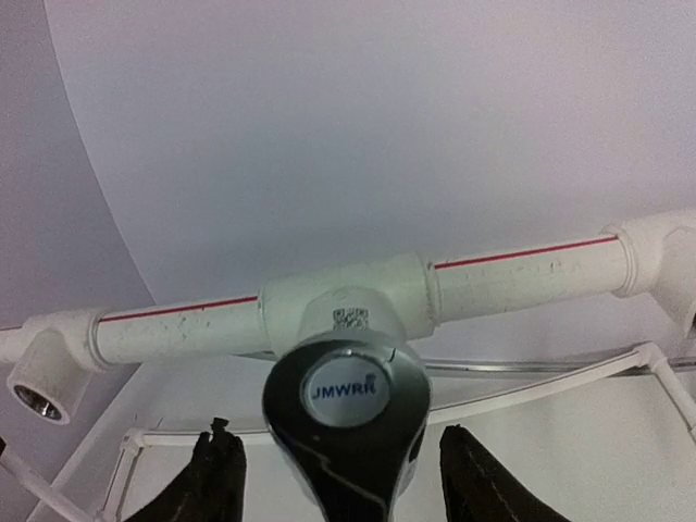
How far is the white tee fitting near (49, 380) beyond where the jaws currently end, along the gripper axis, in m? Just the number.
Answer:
0.031
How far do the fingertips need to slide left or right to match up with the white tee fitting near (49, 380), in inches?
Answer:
left 5.3
